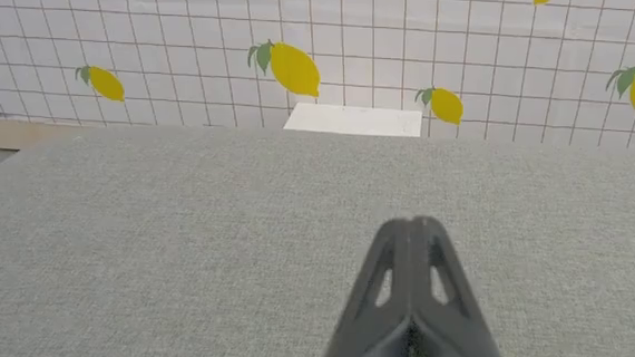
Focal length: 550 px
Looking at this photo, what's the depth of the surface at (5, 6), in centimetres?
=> Around 100.2 centimetres.
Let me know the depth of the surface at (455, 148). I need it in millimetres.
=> Around 399 millimetres.
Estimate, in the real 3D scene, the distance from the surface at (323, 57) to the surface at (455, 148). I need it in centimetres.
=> Around 57.2 centimetres.
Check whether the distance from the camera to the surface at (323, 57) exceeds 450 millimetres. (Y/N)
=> Y.
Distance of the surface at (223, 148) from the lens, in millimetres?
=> Around 430 millimetres.
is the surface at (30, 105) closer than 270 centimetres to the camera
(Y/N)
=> Y.
